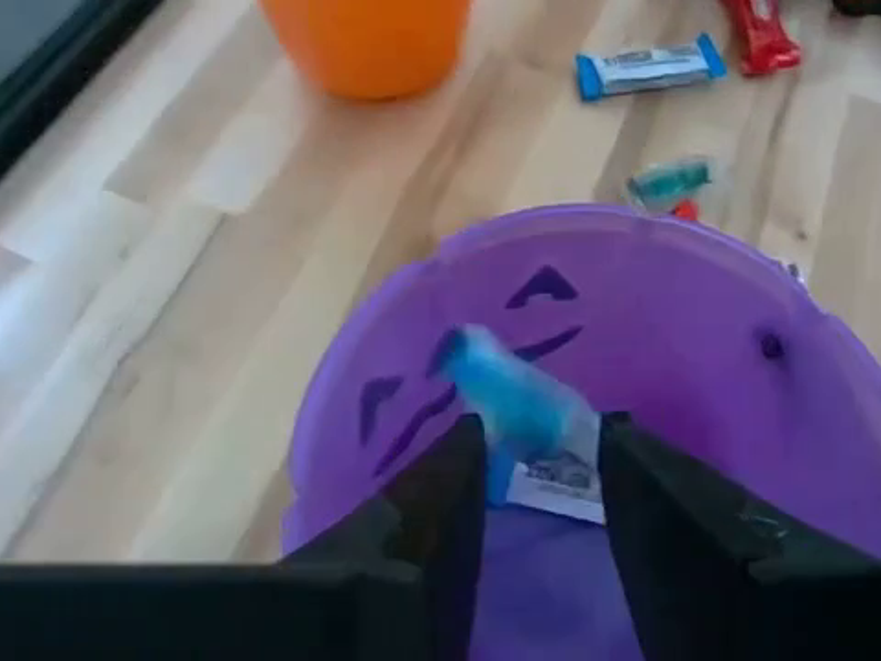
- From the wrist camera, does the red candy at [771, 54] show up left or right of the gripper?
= right
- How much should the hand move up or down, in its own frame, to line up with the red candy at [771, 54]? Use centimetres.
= up: 9.7
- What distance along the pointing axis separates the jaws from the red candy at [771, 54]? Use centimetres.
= 33.0
